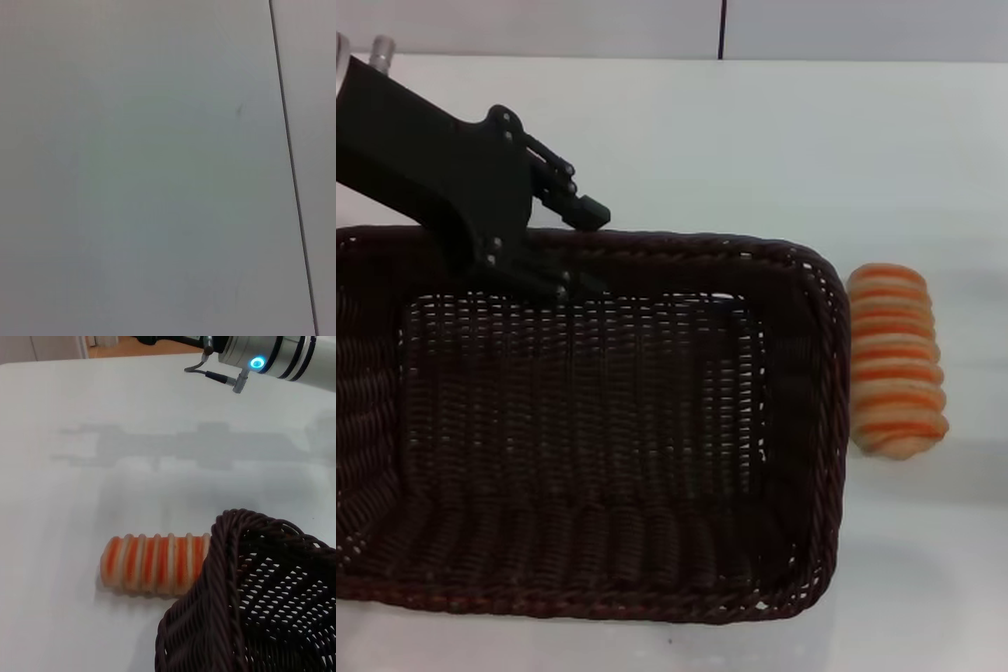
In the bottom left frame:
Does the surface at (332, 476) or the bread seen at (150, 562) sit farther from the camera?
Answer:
It's the surface at (332, 476).
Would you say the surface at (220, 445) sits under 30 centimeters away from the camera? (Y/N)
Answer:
N
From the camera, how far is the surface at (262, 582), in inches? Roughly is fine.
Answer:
16 inches from the camera.
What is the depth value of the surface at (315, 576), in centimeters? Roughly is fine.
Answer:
38 centimeters or so.
